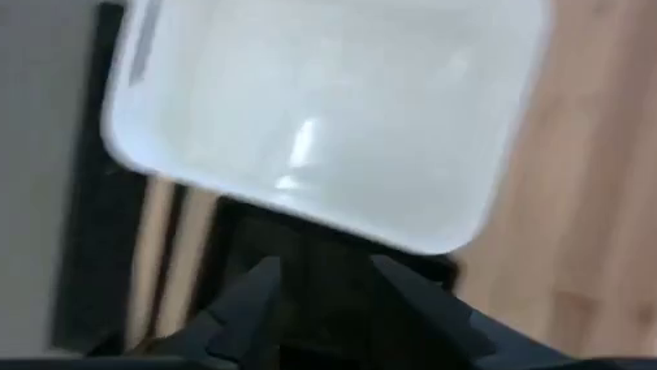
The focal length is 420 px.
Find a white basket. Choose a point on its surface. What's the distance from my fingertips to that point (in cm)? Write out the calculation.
Where the fingertips would meet: at (322, 276), depth ≈ 11.0 cm
White basket: at (332, 94), depth ≈ 23.8 cm
Forward = object depth - fingertip depth = 23.8 - 11.0 = 12.8 cm
Right of the fingertips ≈ 1.7 cm
Down from the fingertips ≈ -8.0 cm
Distance = sqrt(forward^2 + right^2 + down^2) = sqrt(12.8^2 + 1.7^2 + (-8.0)^2) = 15.2 cm
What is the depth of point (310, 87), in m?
0.241
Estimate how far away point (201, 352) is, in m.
0.060
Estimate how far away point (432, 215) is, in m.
0.207
